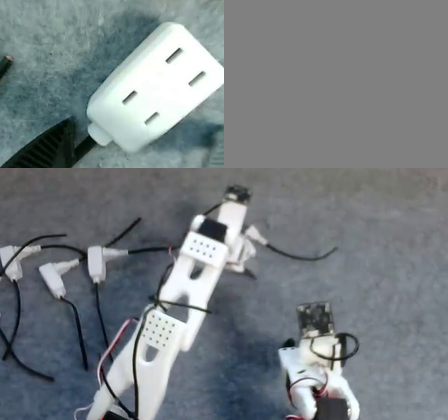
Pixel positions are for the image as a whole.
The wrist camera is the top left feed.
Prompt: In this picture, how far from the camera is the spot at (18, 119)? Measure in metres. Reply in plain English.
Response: The spot at (18, 119) appears at a camera distance of 0.135 m.

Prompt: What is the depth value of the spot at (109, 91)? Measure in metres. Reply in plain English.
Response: Seen from the camera, the spot at (109, 91) lies at a depth of 0.107 m.

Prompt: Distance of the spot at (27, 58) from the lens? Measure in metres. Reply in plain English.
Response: The depth of the spot at (27, 58) is 0.126 m.

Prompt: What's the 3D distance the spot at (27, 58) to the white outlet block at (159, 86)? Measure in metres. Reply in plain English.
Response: Straight-line distance, the spot at (27, 58) to the white outlet block at (159, 86): 0.068 m.

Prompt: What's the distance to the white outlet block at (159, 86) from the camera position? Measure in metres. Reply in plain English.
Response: The distance from the camera to the white outlet block at (159, 86) is 0.105 m.

